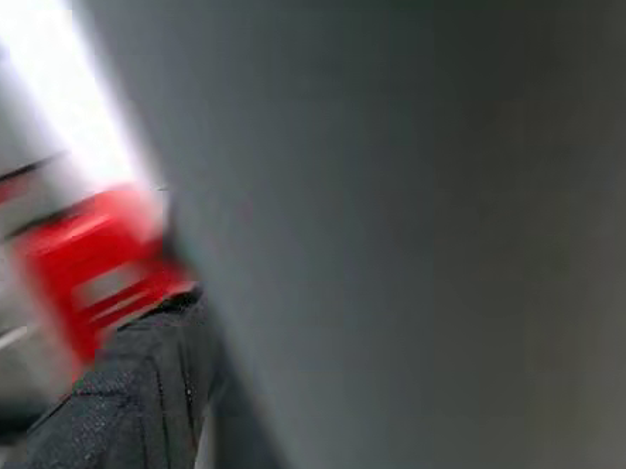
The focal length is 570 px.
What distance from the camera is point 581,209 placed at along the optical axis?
0.139ft

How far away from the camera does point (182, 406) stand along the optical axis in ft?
0.267

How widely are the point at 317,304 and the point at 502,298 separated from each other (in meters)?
0.016

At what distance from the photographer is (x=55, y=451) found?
0.063 m

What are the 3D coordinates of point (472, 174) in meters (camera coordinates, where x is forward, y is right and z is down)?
(0.042, 0.012, -0.004)

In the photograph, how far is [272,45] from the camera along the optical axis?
0.043 m

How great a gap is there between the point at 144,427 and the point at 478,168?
5.2cm

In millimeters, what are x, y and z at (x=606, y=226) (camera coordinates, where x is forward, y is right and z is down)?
(43, 23, -1)

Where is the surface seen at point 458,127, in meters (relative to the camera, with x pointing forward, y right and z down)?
(0.041, 0.011, -0.008)

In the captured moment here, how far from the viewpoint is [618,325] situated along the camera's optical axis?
46 millimetres

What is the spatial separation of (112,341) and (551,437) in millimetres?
61

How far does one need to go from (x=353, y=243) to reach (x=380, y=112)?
1.1cm

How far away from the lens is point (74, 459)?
6.2cm

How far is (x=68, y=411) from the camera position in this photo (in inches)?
2.74

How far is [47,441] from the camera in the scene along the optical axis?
0.065 meters

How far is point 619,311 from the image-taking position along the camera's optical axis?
0.045 meters
